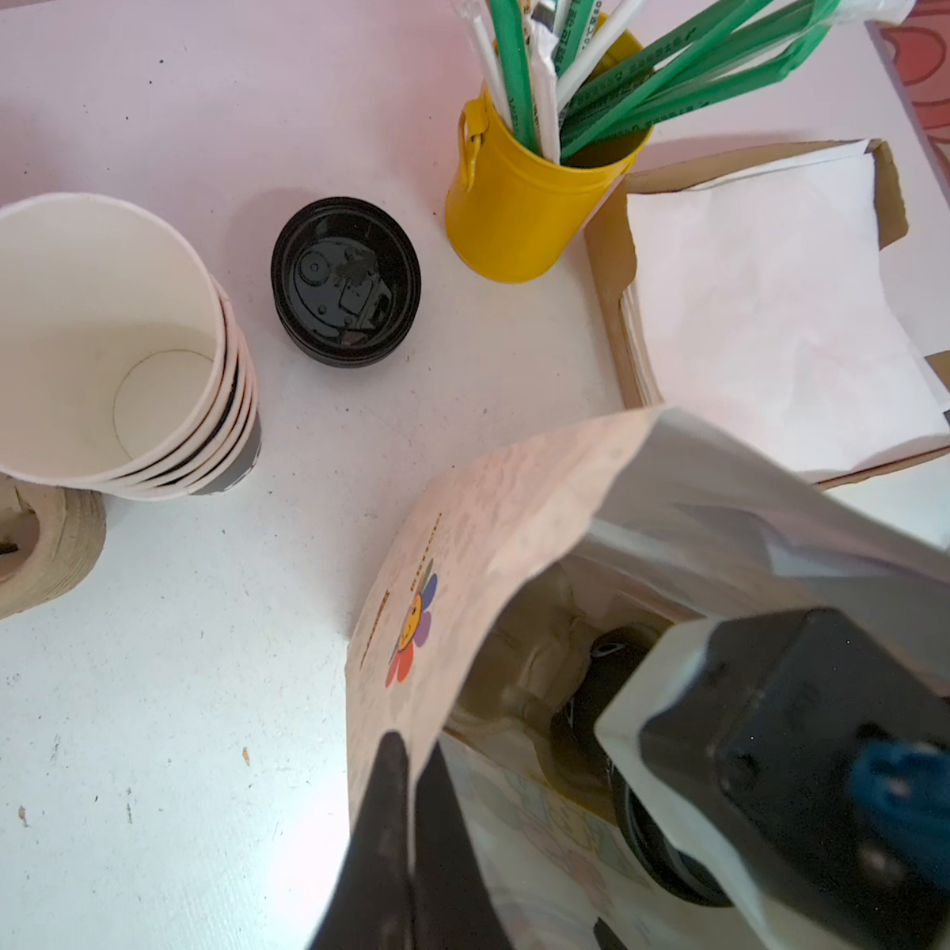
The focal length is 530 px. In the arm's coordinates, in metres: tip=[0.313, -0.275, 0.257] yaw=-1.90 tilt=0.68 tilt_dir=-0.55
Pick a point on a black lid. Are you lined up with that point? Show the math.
Black lid: at (345, 271)
Where the gripper would land, going straight down: (338, 633)
Gap right in the picture ≈ -0.001 m
Gap up in the picture ≈ 0.210 m
Picture right, in the arm's axes = (cos(yaw), sin(yaw)) = (cos(-1.90), sin(-1.90)) = (-0.323, -0.946)
Picture up, in the arm's axes = (-sin(yaw), cos(yaw)) = (0.946, -0.323)
Move = gap right × picture right + gap up × picture up = -0.001 × (-0.323, -0.946) + 0.210 × (0.946, -0.323) = (0.199, -0.067) m
Goal = tip + move = (0.313, -0.275) + (0.199, -0.067) = (0.512, -0.342) m
Length of the move = √(0.199² + (-0.067)²) = 0.210 m
Lined up (within 0.02 m)? 0.210 ≥ 0.02, so no
